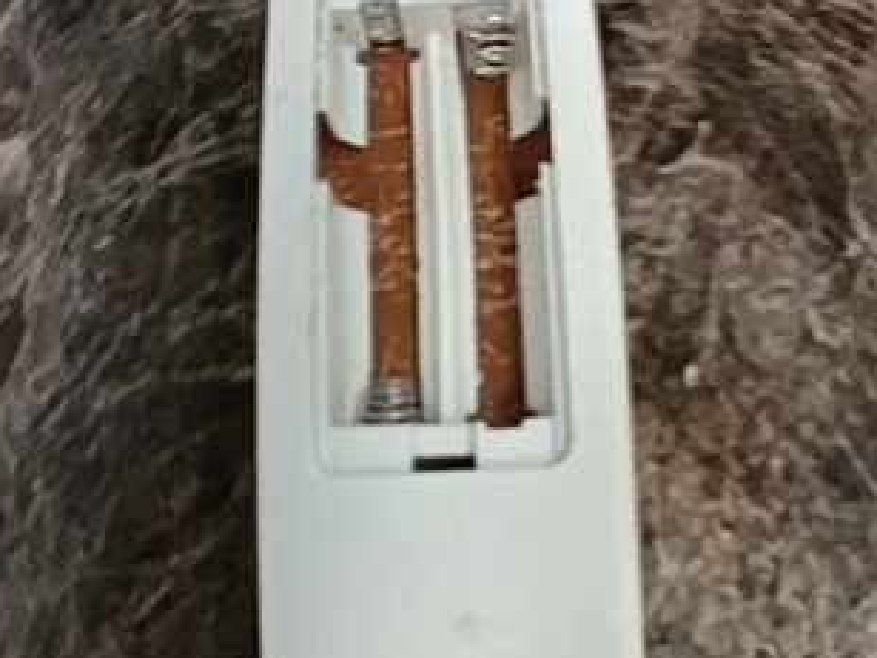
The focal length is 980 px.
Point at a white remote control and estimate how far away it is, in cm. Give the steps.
Position in the image: (445, 616)
Endpoints: (257, 489), (633, 477)
Apparent size = √((633 − 257)² + (489 − 477)²) = 376 px
True size ≈ 3.5 cm
Distance from the camera = focal length × true size / apparent size = 980 × 3.5 / 376 = 9.1 cm
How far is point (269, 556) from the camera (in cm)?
8.9
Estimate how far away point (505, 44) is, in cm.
10.3
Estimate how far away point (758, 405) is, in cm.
10.6
